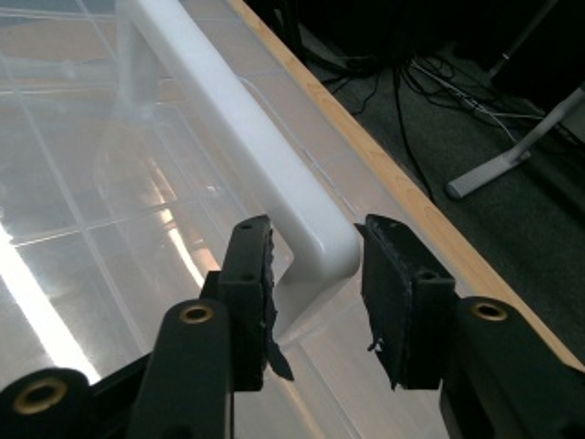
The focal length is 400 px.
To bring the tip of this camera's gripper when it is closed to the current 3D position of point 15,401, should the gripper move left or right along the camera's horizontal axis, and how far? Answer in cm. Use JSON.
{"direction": "left", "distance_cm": 4.4}

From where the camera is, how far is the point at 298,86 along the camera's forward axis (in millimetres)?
493

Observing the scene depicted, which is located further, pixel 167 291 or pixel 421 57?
pixel 421 57

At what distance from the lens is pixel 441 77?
1.799 meters

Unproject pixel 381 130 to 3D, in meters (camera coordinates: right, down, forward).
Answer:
(0.335, -0.336, 1.514)

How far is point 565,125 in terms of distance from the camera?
1.393m

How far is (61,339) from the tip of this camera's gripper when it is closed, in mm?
235

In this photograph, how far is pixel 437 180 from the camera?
4.771 feet

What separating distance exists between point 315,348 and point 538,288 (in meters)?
1.269

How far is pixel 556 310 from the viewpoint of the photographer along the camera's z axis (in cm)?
128.2

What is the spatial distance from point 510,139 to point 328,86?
0.812 m

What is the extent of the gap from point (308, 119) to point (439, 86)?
4.968 ft

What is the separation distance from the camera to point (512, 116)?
172.7 cm

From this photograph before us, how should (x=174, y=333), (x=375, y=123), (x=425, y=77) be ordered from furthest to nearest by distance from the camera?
(x=425, y=77) → (x=375, y=123) → (x=174, y=333)

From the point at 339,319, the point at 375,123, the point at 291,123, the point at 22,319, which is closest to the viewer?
the point at 22,319

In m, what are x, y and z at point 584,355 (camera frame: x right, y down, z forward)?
(0.885, 0.414, 1.217)

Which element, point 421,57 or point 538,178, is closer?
point 538,178

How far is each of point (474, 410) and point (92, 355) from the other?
265 mm

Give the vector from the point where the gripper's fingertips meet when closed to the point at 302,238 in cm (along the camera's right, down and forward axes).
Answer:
(-0.4, -0.1, 0.6)

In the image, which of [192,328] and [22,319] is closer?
[192,328]

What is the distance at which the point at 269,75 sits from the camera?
0.490 meters

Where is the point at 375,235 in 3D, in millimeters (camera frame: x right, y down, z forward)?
(21, 4, 100)

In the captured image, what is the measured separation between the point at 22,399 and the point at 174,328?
2.2cm

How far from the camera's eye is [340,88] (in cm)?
158.4

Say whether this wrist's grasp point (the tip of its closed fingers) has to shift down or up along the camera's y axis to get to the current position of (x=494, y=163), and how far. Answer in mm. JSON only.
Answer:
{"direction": "up", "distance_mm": 221}

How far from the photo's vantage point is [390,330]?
0.086 metres

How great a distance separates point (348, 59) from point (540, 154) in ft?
2.978
